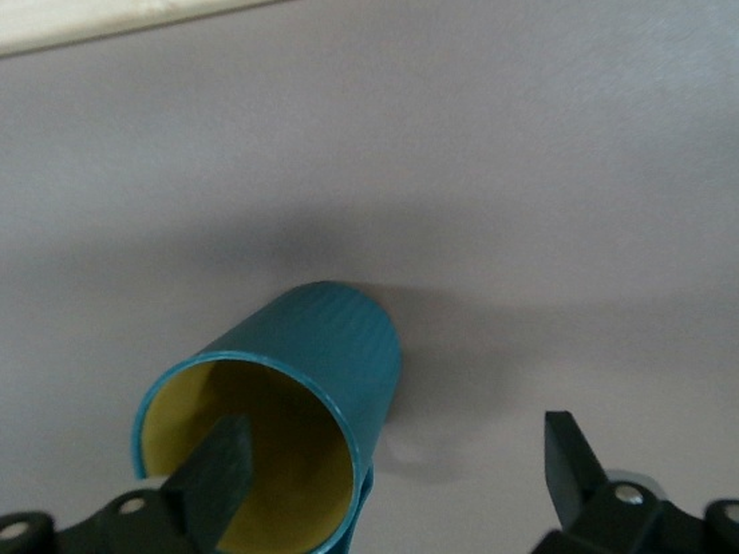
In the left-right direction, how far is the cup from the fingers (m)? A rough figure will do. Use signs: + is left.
+0.03

